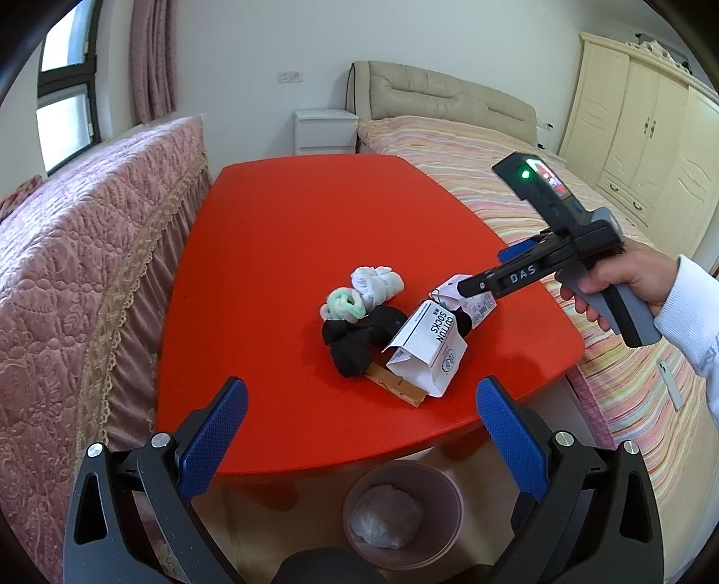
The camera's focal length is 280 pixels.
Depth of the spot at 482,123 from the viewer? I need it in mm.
about 1547 mm

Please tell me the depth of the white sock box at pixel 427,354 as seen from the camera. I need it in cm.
about 21.1 cm

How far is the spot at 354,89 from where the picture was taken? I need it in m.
about 1.359 m

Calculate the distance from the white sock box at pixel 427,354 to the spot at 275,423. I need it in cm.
about 13.7 cm

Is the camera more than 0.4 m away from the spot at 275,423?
no

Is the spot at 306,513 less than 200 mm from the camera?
no

